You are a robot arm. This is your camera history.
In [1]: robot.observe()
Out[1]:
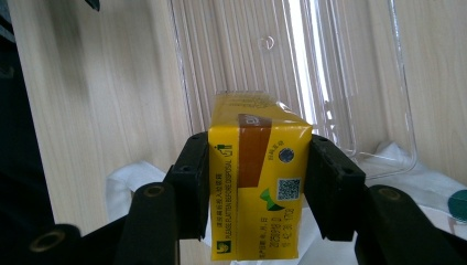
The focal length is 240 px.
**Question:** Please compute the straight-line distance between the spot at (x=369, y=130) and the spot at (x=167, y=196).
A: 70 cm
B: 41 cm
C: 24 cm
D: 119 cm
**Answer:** C: 24 cm

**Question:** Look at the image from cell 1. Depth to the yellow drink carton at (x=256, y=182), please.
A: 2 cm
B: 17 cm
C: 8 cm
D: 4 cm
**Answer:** C: 8 cm

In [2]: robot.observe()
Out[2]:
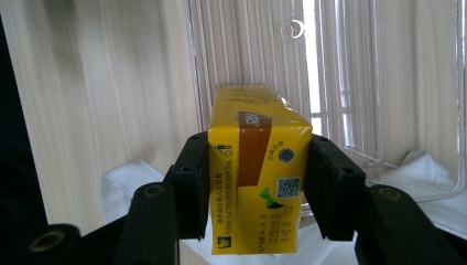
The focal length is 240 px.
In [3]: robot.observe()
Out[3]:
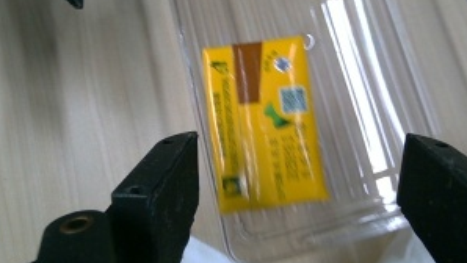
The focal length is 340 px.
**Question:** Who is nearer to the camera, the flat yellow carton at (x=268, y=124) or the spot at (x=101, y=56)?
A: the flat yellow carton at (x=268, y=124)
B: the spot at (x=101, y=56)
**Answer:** A: the flat yellow carton at (x=268, y=124)

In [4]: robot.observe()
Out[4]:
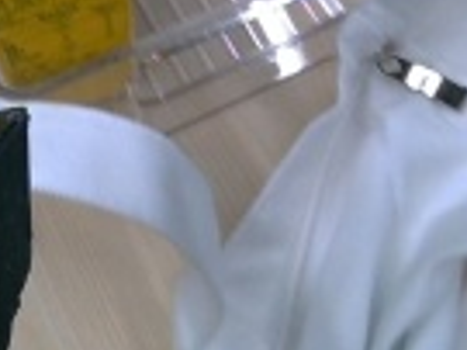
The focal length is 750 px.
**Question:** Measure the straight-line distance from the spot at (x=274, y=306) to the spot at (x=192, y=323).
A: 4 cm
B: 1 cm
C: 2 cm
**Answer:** A: 4 cm

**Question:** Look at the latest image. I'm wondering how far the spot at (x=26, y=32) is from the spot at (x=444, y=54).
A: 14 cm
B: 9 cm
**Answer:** A: 14 cm

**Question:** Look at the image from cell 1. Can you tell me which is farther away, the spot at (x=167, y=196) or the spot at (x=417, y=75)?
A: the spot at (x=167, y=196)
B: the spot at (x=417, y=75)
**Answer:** B: the spot at (x=417, y=75)

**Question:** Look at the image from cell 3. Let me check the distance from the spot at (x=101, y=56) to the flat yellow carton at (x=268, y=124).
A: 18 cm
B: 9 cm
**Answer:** A: 18 cm

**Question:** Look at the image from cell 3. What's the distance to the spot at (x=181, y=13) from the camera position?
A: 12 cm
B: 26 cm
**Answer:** B: 26 cm

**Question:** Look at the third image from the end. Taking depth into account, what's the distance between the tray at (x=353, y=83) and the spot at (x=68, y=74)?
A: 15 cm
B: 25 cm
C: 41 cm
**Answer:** B: 25 cm

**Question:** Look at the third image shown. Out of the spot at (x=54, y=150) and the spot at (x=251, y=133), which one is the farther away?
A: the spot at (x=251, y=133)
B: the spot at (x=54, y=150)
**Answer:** B: the spot at (x=54, y=150)

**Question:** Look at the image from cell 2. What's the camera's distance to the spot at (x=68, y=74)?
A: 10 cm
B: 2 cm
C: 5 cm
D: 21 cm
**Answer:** D: 21 cm

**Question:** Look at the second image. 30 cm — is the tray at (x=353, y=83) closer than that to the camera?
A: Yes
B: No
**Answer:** A: Yes

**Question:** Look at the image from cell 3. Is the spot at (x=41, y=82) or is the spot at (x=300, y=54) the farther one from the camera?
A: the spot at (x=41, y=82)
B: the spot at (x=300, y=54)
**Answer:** A: the spot at (x=41, y=82)

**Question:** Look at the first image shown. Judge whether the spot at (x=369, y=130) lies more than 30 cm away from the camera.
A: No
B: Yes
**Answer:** A: No

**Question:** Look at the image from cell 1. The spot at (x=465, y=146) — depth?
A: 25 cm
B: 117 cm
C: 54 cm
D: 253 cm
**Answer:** A: 25 cm

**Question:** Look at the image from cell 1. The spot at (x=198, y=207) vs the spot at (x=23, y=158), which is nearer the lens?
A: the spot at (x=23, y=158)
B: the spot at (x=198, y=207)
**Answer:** B: the spot at (x=198, y=207)

